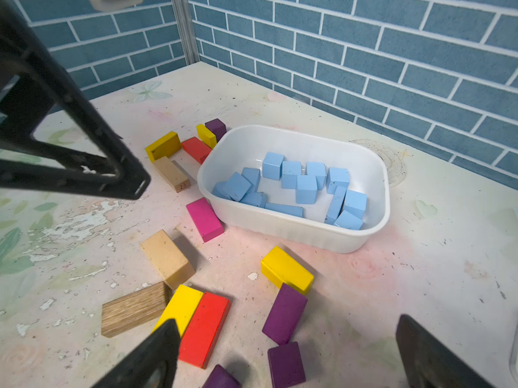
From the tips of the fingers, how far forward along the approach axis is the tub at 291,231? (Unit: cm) 17.0 cm
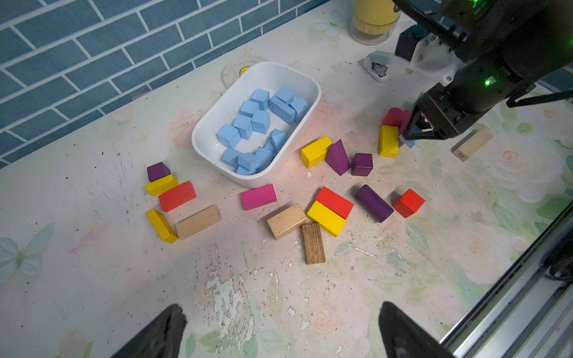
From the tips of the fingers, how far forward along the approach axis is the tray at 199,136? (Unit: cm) 30.3 cm
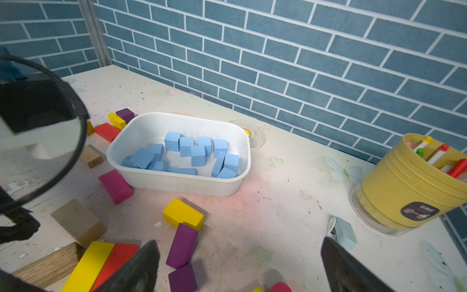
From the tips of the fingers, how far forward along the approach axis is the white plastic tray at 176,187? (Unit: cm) 17.8 cm
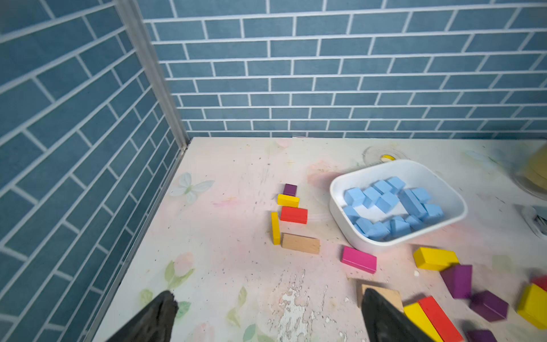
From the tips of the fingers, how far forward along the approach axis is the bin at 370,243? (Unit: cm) 19.2 cm
